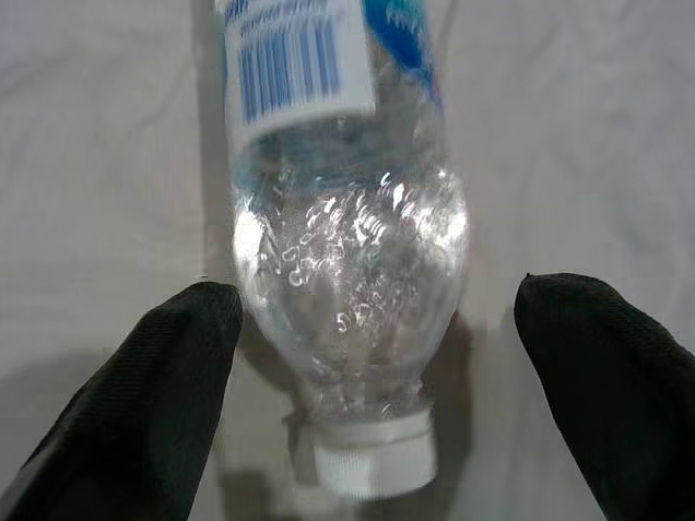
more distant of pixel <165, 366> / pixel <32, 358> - Pixel <32, 358>.
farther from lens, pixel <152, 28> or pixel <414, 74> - Pixel <152, 28>.
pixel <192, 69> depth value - 141 millimeters.
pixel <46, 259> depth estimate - 124 millimeters.
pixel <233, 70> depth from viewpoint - 104 millimeters.
